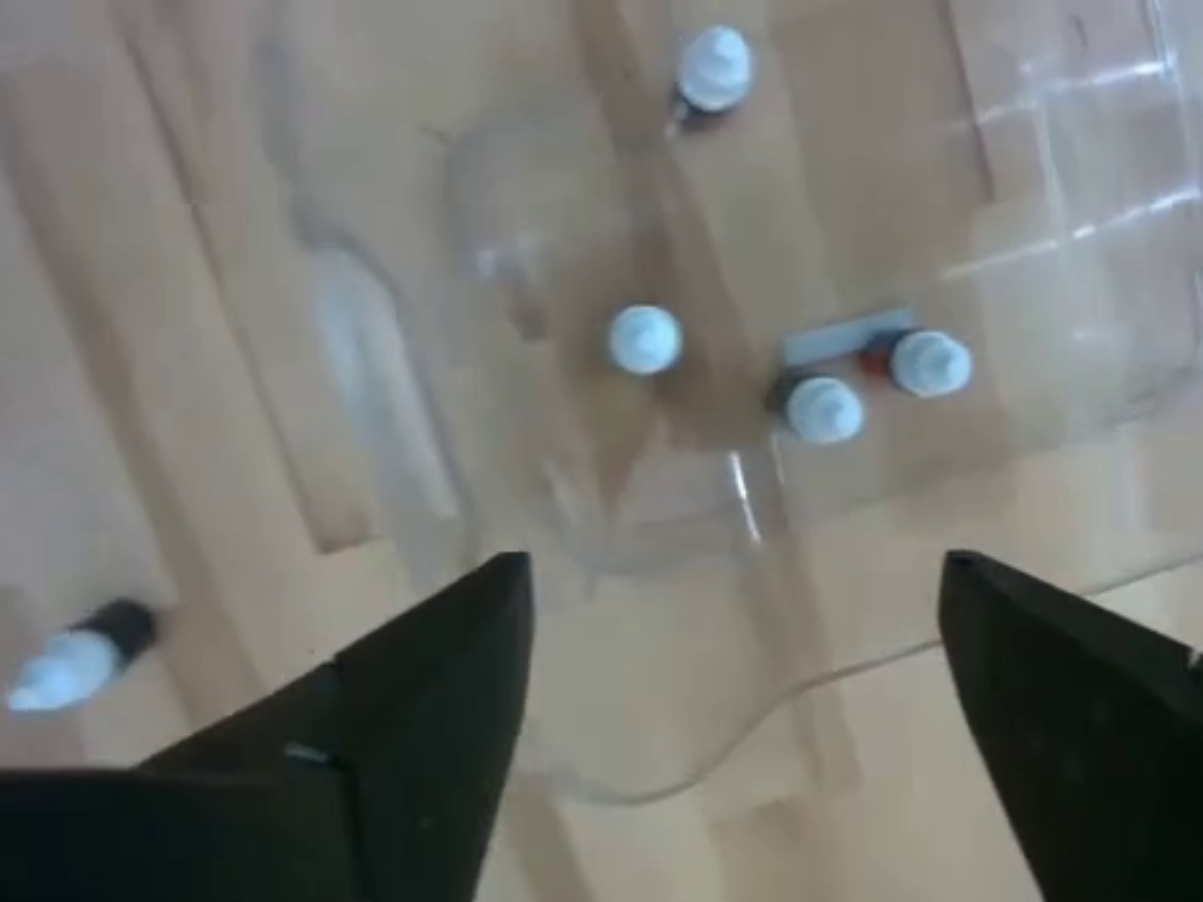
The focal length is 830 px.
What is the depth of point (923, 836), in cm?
29.4
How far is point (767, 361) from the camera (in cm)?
26.0
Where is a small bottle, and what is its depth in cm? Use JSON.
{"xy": [95, 650], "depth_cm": 22.4}
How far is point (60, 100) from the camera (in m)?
0.227
